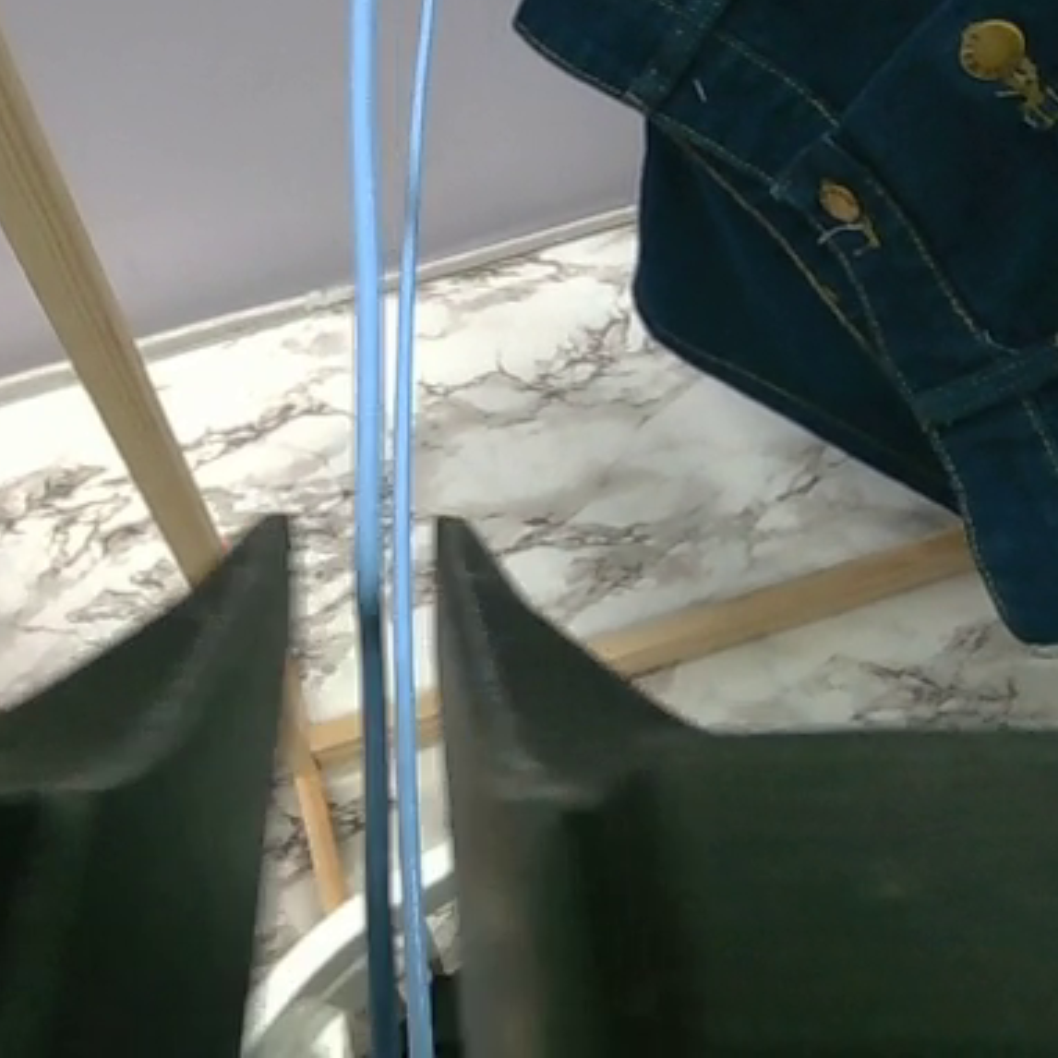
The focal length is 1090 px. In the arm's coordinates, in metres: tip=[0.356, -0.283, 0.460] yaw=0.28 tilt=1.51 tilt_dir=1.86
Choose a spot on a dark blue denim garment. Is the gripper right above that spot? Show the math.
Dark blue denim garment: pixel (1003, 283)
Going straight down, the gripper lands at: (421, 1004)
Gap right in the image ≈ 0.193 m
Gap up in the image ≈ 0.163 m
Image right, in the arm's axes = (cos(yaw), sin(yaw)) = (cos(0.28), sin(0.28)) = (0.961, 0.276)
Image up, in the arm's axes = (-sin(yaw), cos(yaw)) = (-0.276, 0.961)
Move = gap right × image right + gap up × image up = 0.193 × (0.961, 0.276) + 0.163 × (-0.276, 0.961) = (0.140, 0.210) m
Goal = tip + move = (0.356, -0.283) + (0.140, 0.210) = (0.496, -0.073) m
Length of the move = √(0.140² + 0.210²) = 0.252 m
Lined up (within 0.02 m)? 0.252 ≥ 0.02, so no
